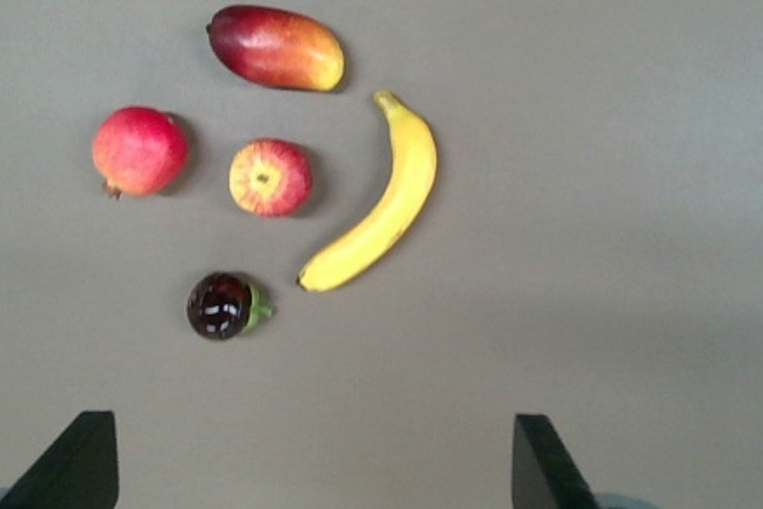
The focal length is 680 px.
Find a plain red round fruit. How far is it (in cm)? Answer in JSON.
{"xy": [139, 148], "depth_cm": 57.5}
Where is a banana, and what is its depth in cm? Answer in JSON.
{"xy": [353, 252], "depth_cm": 58.6}
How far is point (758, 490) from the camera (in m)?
0.609
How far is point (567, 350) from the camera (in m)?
0.616
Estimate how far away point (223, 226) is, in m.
0.637
